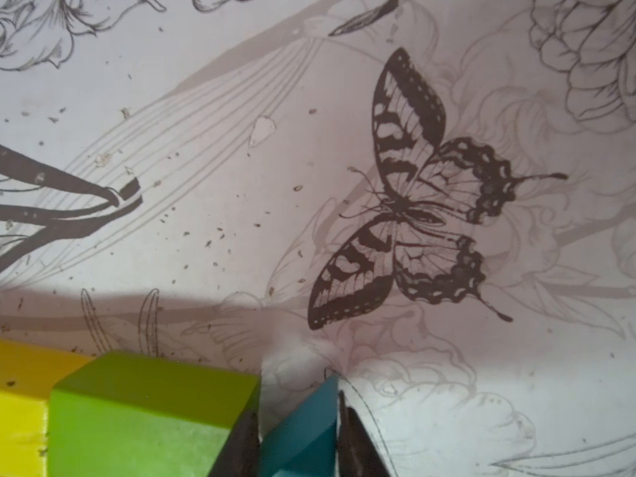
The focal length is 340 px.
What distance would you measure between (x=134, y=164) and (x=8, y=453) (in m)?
0.099

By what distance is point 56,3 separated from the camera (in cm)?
12.2

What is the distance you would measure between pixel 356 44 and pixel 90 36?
100 mm

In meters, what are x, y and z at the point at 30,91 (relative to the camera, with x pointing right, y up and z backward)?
(-0.113, 0.054, -0.125)

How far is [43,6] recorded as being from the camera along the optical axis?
0.401ft

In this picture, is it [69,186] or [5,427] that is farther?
[69,186]

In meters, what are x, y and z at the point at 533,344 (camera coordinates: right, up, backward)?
(0.071, -0.033, -0.116)

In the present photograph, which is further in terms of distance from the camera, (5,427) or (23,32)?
(23,32)

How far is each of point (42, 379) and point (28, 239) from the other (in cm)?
5.4

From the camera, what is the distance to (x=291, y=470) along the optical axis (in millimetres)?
94

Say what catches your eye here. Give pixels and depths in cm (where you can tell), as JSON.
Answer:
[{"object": "teal triangle", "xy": [293, 437]}, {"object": "green brick", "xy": [147, 410], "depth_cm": 9.8}]

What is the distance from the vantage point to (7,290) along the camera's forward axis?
0.132 meters

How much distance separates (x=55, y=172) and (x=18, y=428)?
0.085 m

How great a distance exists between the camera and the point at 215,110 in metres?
0.119

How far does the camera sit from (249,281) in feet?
0.403

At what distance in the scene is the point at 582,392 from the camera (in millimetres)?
116

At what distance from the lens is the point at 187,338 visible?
0.127 metres
